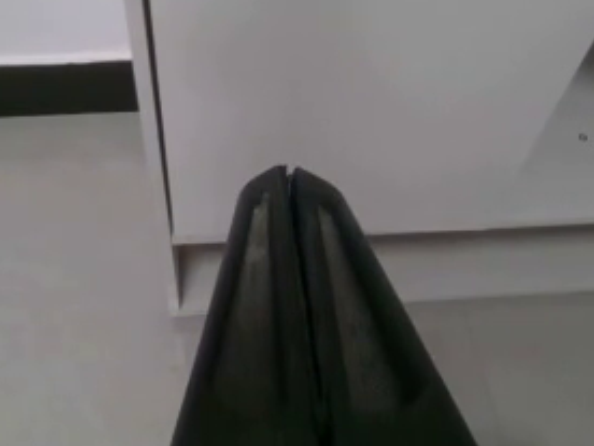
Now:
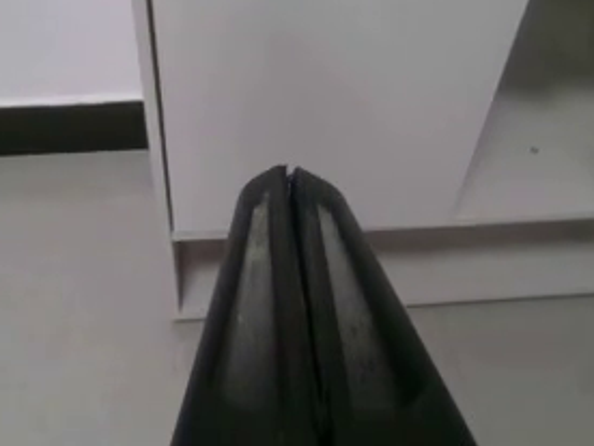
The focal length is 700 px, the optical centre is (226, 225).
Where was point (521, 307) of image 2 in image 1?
[553, 303]
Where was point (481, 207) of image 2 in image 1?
[522, 206]
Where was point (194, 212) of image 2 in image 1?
[197, 208]
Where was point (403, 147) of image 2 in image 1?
[443, 149]
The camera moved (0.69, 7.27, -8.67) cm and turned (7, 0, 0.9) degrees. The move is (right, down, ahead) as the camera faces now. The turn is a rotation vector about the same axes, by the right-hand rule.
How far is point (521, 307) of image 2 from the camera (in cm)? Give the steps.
Same point in image 1: (553, 303)
Lens distortion: small
With the camera's turn undone = (553, 303) rotated by (-7, 0, -0.9) degrees = (562, 386)
Shift in y = 386 − 307 = 79 px
Pixels from centre = 386 − 225 = 161 px
Depth = (focal length × move down − pixels from centre × move ahead) / shift = (700 × 7.27 − 161 × (-8.67)) / 79 = (5089 − (-1395.87)) / 79 = 6484.87 / 79 = 82.1 cm
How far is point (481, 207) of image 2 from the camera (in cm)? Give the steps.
Same point in image 1: (522, 206)
Lens distortion: small
With the camera's turn undone = (522, 206) rotated by (-7, 0, -0.9) degrees = (523, 287)
Shift in y = 287 − 207 = 80 px
Pixels from centre = 287 − 225 = 62 px
Depth = (focal length × move down − pixels from centre × move ahead) / shift = (700 × 7.27 − 62 × (-8.67)) / 80 = (5089 − (-537.54)) / 80 = 5626.54 / 80 = 70.3 cm
